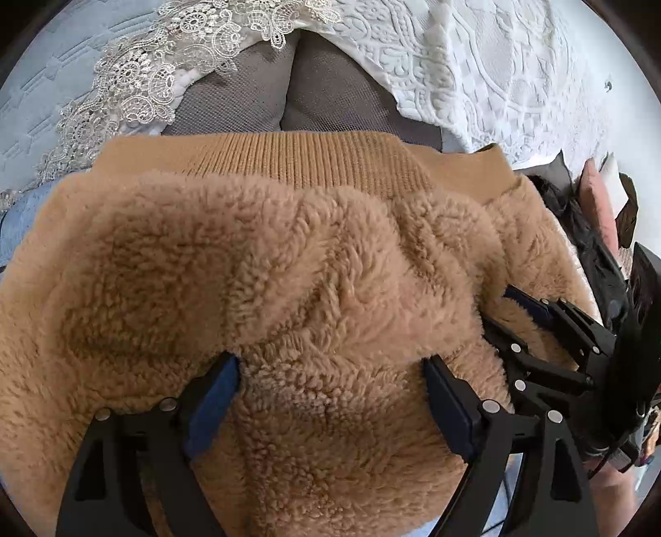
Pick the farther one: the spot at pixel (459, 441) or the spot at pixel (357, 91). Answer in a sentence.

The spot at pixel (357, 91) is further.

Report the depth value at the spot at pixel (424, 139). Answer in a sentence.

It's about 316 millimetres away.

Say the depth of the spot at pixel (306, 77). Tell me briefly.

Maybe 239 millimetres.

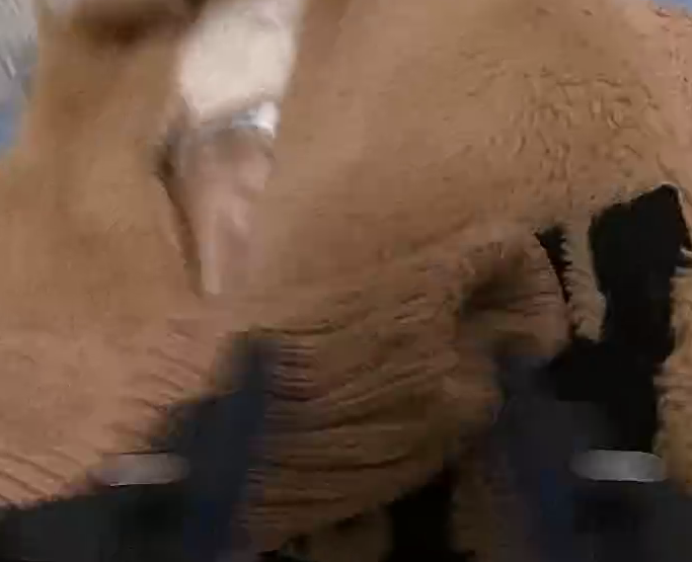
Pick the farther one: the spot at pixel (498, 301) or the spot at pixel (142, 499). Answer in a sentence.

The spot at pixel (498, 301) is further.

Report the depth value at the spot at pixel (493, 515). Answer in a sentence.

It's about 137 millimetres away.

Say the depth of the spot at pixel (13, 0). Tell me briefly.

Maybe 336 millimetres.

